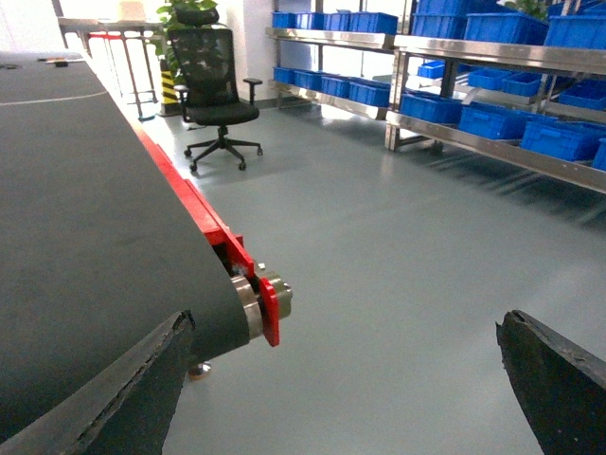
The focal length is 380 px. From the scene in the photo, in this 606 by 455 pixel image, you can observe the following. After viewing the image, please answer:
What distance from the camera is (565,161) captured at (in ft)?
6.99

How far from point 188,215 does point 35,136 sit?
67.5 centimetres

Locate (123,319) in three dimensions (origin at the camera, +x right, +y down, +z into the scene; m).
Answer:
(-0.204, 0.093, 0.416)

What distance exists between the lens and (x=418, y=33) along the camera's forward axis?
2797 mm

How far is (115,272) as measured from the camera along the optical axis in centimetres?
48.5

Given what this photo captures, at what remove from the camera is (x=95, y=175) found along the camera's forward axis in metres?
0.77

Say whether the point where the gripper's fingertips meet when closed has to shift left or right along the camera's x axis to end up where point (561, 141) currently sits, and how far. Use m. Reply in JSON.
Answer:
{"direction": "right", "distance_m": 1.438}

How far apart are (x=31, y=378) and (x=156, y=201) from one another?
36.5 centimetres

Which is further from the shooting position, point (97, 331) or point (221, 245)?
point (221, 245)

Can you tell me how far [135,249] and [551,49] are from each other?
2403 millimetres

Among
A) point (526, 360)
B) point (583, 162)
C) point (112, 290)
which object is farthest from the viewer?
point (583, 162)

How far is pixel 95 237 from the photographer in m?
0.56

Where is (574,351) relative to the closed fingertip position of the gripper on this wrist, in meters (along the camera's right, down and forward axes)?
(0.048, 0.002, -0.020)

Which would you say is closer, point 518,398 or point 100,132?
point 518,398

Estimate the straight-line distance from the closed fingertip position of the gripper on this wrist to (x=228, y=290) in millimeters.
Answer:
384

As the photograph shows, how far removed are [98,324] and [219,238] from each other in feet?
0.69

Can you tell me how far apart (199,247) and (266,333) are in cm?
15.2

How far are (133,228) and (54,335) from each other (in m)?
0.22

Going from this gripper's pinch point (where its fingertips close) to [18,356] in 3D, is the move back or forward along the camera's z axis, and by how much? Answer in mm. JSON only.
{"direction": "forward", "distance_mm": 271}

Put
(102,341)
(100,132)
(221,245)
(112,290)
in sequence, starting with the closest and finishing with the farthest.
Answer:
(102,341), (112,290), (221,245), (100,132)

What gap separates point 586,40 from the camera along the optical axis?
198.8 cm

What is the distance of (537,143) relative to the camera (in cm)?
228.0

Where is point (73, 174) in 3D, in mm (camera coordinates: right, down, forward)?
(-482, -123, 774)

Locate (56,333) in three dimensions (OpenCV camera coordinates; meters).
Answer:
(-0.265, 0.103, 0.397)

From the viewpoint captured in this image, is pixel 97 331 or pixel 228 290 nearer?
pixel 97 331

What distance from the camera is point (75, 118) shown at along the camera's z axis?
1.14 metres

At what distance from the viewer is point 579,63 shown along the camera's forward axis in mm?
1954
